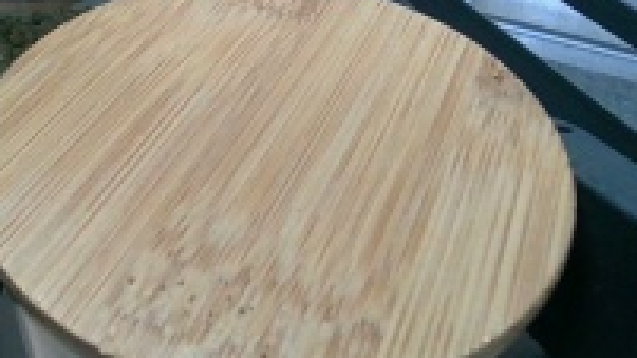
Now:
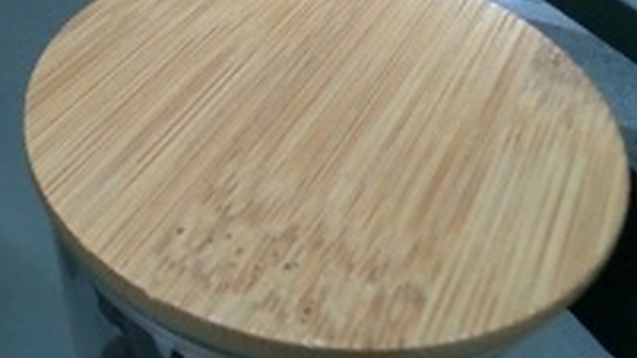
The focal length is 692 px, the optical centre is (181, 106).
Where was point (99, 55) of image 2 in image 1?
moved
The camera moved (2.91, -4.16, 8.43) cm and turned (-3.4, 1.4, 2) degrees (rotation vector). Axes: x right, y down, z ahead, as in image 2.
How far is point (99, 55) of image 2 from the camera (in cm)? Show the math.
Same point in image 1: it moved, so can't triangulate
Depth by eye ≈ 7.6 cm
